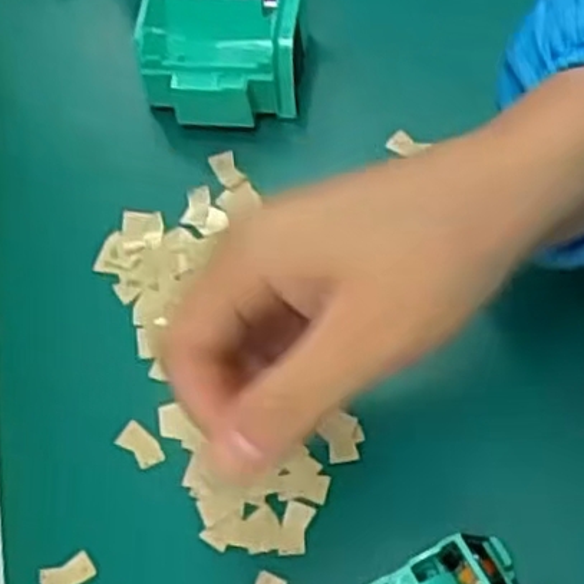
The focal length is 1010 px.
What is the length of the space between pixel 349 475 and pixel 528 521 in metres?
0.075

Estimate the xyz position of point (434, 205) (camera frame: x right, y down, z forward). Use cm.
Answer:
(4.1, -2.5, 28.7)

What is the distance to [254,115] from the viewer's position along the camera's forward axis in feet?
1.538

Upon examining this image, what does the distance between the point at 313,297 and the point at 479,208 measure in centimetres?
5.4

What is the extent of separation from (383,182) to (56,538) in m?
0.200

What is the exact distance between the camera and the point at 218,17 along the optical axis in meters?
0.476

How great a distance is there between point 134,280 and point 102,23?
0.164 meters

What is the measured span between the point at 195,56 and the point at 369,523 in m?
0.236

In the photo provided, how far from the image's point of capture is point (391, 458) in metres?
0.395

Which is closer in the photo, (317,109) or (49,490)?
(49,490)

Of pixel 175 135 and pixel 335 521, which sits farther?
pixel 175 135

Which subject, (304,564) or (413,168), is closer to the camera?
(413,168)

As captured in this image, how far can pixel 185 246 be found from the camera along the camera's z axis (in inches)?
17.57

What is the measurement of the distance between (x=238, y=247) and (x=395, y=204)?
0.046 m

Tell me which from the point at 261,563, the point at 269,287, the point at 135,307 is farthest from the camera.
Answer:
the point at 135,307

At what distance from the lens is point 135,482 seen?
40.1 centimetres

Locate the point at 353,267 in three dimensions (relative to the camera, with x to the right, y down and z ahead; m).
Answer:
(0.017, -0.007, 0.282)

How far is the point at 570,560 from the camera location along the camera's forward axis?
0.389 meters

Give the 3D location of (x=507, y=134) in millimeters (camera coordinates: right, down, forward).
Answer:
(67, -49, 311)

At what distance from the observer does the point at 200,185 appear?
0.459 meters

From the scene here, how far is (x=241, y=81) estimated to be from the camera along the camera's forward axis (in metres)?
0.447

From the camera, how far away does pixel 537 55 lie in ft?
1.150

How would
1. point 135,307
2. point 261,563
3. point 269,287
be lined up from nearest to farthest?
point 269,287 → point 261,563 → point 135,307
